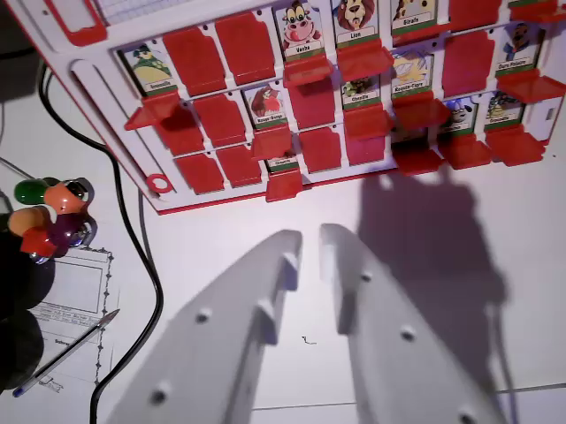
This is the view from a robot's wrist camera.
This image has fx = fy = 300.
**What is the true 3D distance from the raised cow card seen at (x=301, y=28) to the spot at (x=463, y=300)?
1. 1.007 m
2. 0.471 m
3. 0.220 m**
3. 0.220 m

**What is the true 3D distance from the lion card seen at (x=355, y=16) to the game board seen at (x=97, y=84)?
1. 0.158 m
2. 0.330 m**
1. 0.158 m

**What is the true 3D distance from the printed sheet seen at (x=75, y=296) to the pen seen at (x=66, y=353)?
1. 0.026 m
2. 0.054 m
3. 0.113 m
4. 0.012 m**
2. 0.054 m

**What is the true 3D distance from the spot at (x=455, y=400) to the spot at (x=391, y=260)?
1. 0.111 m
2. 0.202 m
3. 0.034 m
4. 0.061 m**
2. 0.202 m

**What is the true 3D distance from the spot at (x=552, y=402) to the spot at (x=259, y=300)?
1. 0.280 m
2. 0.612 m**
1. 0.280 m

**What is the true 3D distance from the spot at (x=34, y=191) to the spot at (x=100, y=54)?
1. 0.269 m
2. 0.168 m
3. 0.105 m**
2. 0.168 m

